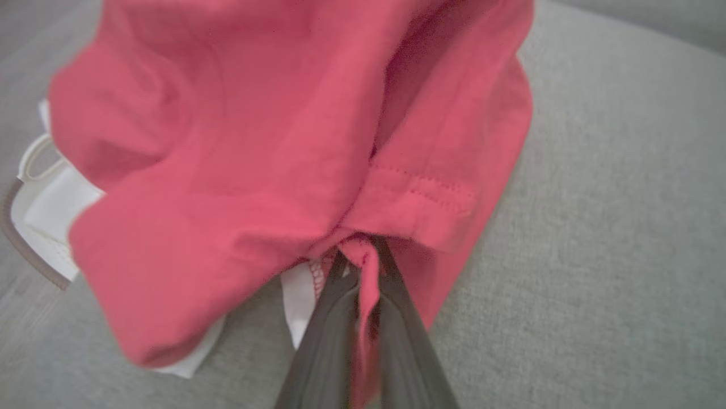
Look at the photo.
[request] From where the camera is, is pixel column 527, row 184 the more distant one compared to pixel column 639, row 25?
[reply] Nope
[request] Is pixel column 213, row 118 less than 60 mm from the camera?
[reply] Nope
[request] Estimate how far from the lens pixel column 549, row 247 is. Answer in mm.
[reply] ~118 mm
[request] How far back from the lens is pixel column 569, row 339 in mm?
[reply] ~103 mm
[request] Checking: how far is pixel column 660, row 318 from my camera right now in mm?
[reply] ~105 mm
